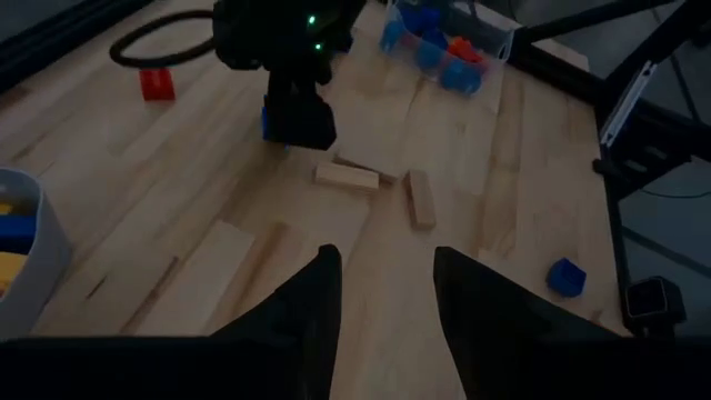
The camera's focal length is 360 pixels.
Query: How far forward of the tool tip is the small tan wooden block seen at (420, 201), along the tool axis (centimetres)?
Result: about 30.0 centimetres
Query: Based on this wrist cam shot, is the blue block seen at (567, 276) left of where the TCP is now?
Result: no
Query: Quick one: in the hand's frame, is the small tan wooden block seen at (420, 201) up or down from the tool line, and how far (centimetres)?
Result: 8.7 centimetres down
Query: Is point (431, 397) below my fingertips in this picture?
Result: yes
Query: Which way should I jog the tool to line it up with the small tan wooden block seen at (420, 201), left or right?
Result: right
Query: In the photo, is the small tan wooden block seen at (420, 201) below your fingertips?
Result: no
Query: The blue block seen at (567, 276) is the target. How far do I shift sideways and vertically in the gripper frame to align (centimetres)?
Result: 23.0 centimetres right and 16.4 centimetres down
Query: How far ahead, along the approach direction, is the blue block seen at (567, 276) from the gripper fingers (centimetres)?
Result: about 26.2 centimetres
